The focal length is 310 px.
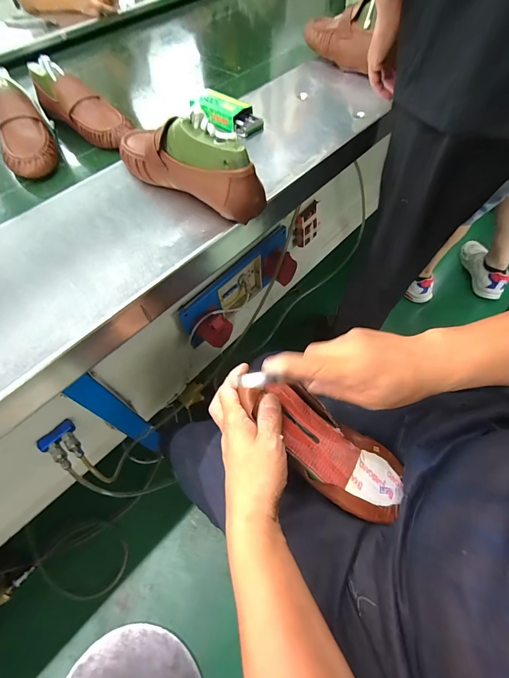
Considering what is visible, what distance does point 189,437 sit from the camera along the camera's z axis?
50.4cm

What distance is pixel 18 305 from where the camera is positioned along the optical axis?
35.7 centimetres

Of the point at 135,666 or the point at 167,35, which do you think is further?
the point at 167,35

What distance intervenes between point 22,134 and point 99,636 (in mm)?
1091

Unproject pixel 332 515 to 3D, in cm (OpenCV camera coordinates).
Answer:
(9.1, 20.7, 36.7)

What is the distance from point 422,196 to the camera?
1.435 ft

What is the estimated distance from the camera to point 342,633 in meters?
0.312

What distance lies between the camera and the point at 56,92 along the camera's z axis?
586 mm

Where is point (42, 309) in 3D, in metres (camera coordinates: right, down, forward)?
(-0.240, -0.034, 0.354)

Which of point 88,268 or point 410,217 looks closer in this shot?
point 88,268

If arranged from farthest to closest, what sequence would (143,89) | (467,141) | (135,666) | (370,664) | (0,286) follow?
(143,89) → (135,666) → (0,286) → (467,141) → (370,664)

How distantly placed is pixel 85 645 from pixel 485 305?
5.155 feet

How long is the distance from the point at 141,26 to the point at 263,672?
1.537m

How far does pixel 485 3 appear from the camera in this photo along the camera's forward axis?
11.12 inches

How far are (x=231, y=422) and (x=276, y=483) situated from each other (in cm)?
7.1

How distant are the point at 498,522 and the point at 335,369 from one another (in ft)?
0.502

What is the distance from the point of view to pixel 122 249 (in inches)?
15.78

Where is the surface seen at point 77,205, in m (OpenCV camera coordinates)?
(-0.252, -0.190, 0.444)

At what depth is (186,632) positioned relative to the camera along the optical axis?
0.753 meters

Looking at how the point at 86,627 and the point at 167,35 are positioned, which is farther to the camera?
the point at 167,35

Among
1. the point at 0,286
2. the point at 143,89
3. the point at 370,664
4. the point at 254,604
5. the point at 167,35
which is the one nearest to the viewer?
the point at 254,604

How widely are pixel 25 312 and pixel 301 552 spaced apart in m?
0.420

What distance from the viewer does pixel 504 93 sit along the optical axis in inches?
12.03
